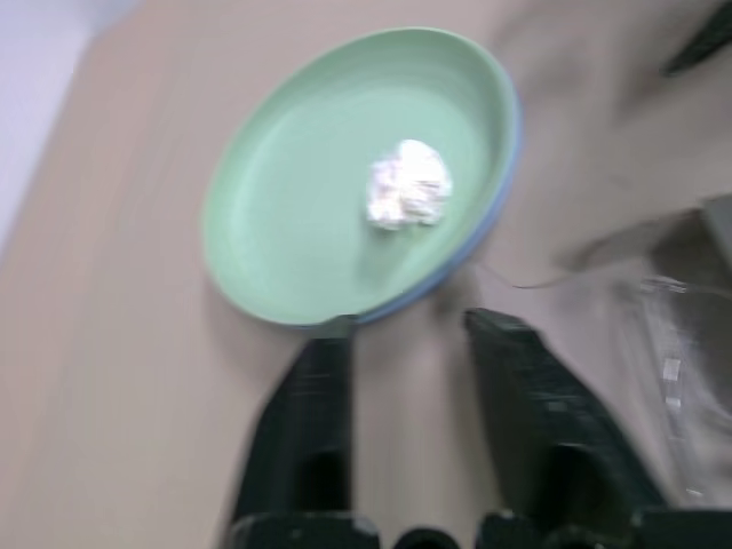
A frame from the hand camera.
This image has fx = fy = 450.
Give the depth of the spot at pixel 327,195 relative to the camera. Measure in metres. 0.273 metres.
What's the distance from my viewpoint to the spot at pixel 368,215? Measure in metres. 0.234 metres.
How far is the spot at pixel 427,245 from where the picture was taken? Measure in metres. 0.221 metres.
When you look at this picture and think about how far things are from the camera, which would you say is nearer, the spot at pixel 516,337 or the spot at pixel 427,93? The spot at pixel 516,337.
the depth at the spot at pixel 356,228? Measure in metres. 0.251 metres.
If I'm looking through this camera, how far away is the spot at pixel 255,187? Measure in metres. 0.307 metres.
